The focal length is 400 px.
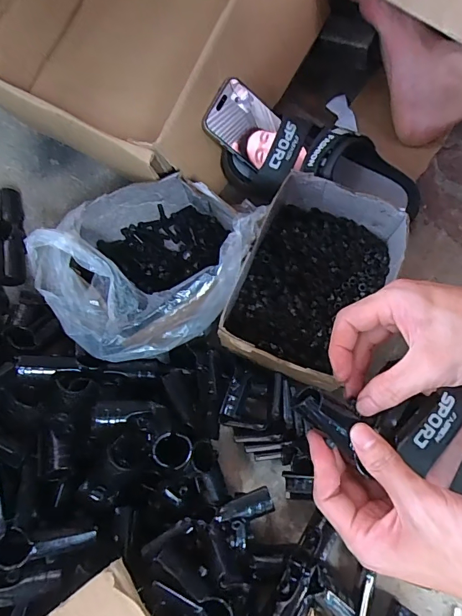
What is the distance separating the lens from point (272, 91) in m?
0.506

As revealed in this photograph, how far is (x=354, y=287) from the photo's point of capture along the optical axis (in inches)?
18.02

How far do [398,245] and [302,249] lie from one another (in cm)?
10.5

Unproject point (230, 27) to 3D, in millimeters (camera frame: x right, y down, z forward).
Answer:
(-1, -306, 441)

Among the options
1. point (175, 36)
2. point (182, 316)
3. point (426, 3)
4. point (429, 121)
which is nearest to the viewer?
point (182, 316)

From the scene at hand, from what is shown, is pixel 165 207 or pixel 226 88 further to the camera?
pixel 165 207

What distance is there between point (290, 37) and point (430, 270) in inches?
13.10

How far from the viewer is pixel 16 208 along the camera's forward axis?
542mm

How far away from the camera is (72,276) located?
0.414 metres

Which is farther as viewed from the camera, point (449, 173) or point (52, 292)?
point (449, 173)

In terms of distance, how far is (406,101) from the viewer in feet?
1.749

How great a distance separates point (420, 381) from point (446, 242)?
1.102 ft

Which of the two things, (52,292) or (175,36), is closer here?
(52,292)

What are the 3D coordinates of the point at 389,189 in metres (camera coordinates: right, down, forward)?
(0.200, -0.150, 0.512)

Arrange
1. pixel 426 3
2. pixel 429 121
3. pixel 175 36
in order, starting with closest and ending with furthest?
pixel 426 3 < pixel 429 121 < pixel 175 36

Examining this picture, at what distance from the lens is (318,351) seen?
17.12 inches

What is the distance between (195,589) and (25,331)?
0.913 ft

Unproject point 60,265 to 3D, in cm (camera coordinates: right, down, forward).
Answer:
(-17.6, -4.4, 41.6)

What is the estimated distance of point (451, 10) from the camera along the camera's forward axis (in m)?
0.419

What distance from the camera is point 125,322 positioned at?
368 mm

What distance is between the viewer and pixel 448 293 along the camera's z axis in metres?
0.262

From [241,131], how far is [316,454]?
0.360 meters

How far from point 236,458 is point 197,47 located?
57.6 cm
